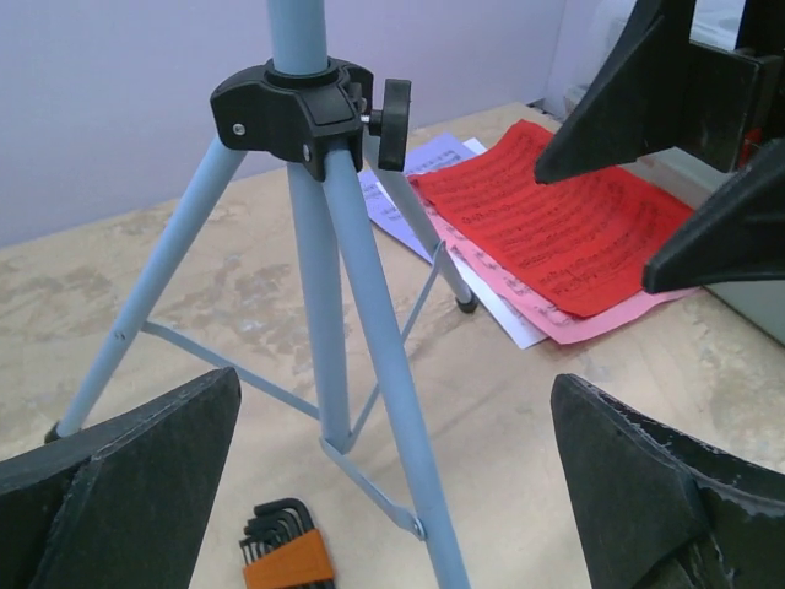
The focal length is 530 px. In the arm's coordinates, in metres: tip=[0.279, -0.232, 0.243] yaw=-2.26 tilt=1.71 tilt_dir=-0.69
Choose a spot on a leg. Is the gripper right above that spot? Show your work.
Leg: at (384, 356)
Spot straight below the gripper: below the picture
Offset right in the picture ≈ -0.004 m
Offset up in the picture ≈ 0.043 m
Picture right, in the arm's axes = (cos(yaw), sin(yaw)) = (cos(-2.26), sin(-2.26)) = (-0.636, -0.772)
Picture up, in the arm's axes = (-sin(yaw), cos(yaw)) = (0.772, -0.636)
Move = offset right × picture right + offset up × picture up = -0.004 × (-0.636, -0.772) + 0.043 × (0.772, -0.636) = (0.036, -0.024) m
New position = tip + move = (0.279, -0.232) + (0.036, -0.024) = (0.315, -0.256) m
Length of the move = √(0.036² + (-0.024)²) = 0.043 m
Lined up (within 0.02 m)? 0.043 ≥ 0.02, so no
